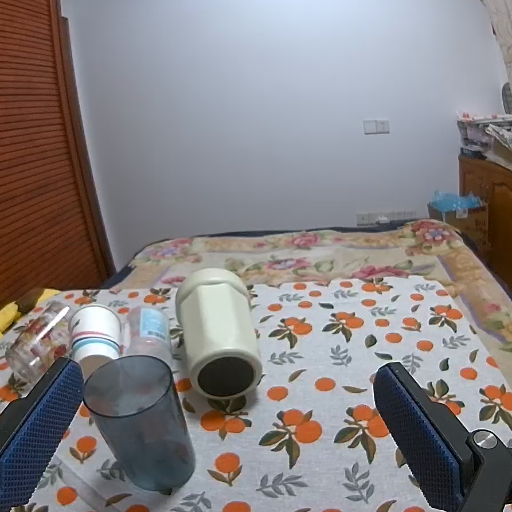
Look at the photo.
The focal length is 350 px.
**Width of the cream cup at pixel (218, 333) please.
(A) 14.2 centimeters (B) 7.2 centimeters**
(B) 7.2 centimeters

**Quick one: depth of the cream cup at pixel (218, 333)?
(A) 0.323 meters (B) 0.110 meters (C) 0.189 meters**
(A) 0.323 meters

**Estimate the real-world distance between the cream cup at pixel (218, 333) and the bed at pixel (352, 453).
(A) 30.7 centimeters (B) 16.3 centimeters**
(B) 16.3 centimeters

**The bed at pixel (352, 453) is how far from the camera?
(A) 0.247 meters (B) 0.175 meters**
(A) 0.247 meters

